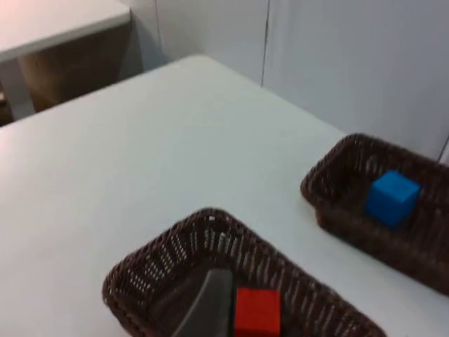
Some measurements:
If I put my fingers on the right side of the red cube at (257, 307), from the camera's view, are they between the red cube at (257, 307) and the blue cube at (393, 193)? Answer: yes
Does nudging the blue cube at (393, 193) on its right side, as the camera sees it, move it closer or farther, relative to the red cube at (257, 307)? Answer: closer
If a scanner read this picture from top to bottom, which of the blue cube at (393, 193) or the red cube at (257, 307) would get scanned last? Answer: the red cube
Measuring distance in pixels from the image's bottom edge, which of the blue cube at (393, 193) or the red cube at (257, 307) is closer? Answer: the red cube
